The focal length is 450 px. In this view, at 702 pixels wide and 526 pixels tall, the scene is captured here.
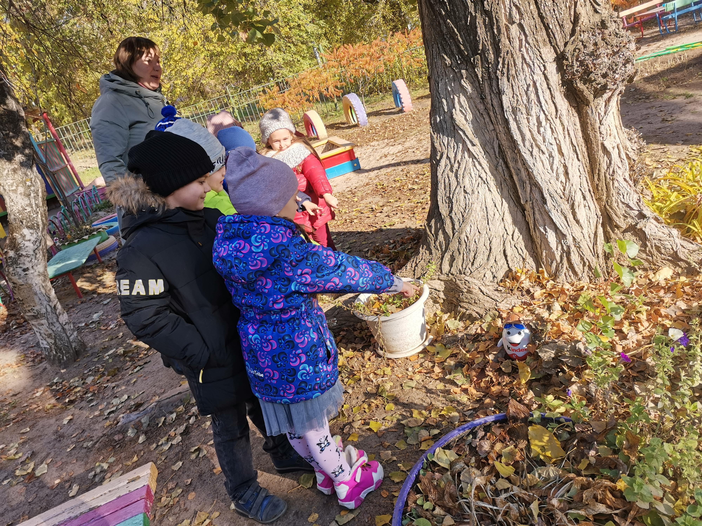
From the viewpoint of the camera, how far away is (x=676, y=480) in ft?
5.27

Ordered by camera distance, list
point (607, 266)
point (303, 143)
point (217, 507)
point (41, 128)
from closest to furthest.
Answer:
point (217, 507), point (607, 266), point (303, 143), point (41, 128)

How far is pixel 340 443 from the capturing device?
243cm

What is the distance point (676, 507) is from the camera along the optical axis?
1.49 meters

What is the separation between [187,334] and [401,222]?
152 inches

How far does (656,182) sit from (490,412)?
2803 millimetres

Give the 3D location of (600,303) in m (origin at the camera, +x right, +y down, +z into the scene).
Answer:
(1.51, 0.24, 2.75)

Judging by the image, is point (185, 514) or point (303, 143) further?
point (303, 143)

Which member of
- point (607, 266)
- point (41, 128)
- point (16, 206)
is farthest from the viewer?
point (41, 128)

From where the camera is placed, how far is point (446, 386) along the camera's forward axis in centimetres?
275

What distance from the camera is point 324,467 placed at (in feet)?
6.82

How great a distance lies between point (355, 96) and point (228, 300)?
11.6 m

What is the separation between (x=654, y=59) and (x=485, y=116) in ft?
28.5

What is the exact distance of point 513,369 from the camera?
104 inches

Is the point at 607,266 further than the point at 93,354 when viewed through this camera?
No

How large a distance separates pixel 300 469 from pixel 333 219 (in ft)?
10.9

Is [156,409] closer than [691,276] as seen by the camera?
No

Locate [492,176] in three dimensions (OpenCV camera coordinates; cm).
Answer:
(97, -60, 312)

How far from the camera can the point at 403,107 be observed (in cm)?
1265

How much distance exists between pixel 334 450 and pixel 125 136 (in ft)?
7.77

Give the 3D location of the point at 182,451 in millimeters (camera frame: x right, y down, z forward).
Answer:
(-1154, 1286, 3102)

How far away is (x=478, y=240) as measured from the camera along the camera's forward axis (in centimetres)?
321

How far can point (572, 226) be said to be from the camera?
2920 millimetres
